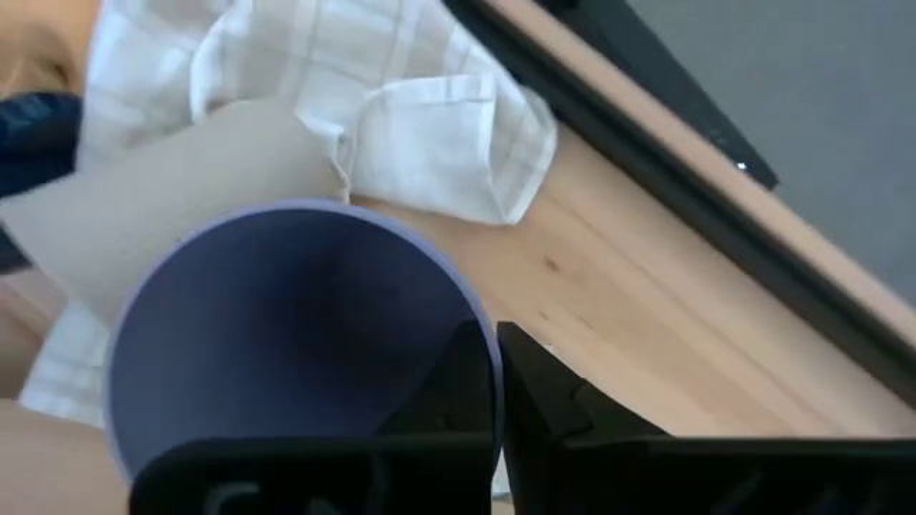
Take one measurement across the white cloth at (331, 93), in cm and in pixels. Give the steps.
Actual span ≈ 22.8 cm
Endpoints: (91, 61), (556, 124)
Span in the image = √((556 − 91)² + (124 − 61)²) = 469 px
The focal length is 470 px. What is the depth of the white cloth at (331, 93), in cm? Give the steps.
Distance = focal length × actual span / span in the image = 470 × 22.8 / 469 = 22.8 cm
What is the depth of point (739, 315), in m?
0.260
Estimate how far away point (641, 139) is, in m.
0.243
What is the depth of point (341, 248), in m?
0.147
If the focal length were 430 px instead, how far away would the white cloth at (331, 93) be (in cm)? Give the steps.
Distance = focal length × actual span / span in the image = 430 × 22.8 / 469 = 20.9 cm
